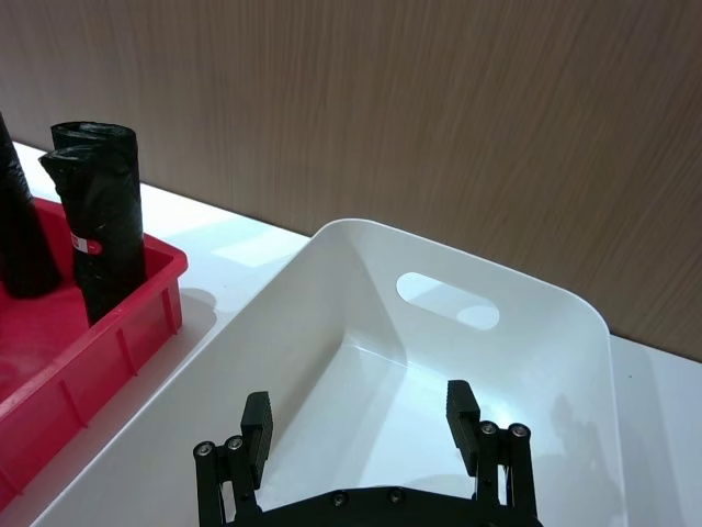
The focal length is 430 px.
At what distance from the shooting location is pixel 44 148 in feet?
1.834

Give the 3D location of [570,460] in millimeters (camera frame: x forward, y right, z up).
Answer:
(247, 128, -113)

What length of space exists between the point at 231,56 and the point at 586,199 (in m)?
0.342

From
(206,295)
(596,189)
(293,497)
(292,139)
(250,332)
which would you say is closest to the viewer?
(250,332)

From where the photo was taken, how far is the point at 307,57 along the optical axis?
378 millimetres

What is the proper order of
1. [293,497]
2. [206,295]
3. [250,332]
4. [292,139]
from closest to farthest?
[250,332]
[293,497]
[206,295]
[292,139]

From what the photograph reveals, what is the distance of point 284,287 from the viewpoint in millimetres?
272

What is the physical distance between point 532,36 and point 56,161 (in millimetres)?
329

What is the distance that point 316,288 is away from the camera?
315 millimetres

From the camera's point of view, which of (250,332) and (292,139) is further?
(292,139)

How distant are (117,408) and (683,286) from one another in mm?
467

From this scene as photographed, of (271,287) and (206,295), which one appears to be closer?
(271,287)

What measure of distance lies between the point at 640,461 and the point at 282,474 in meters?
0.267

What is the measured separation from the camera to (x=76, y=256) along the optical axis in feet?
0.970

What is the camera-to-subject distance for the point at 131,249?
30.0 centimetres

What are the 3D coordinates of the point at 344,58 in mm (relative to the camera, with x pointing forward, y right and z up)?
(367, -3, 175)

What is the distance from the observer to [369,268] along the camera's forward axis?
0.331 meters

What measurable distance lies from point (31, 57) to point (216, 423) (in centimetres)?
50.5

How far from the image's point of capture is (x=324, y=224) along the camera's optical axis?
47.7 centimetres

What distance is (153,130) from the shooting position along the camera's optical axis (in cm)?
48.2

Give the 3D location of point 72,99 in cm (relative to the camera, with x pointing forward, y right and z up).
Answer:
(49.7, -32.0, 19.1)

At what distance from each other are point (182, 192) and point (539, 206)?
398 millimetres

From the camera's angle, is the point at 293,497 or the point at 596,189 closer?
the point at 293,497
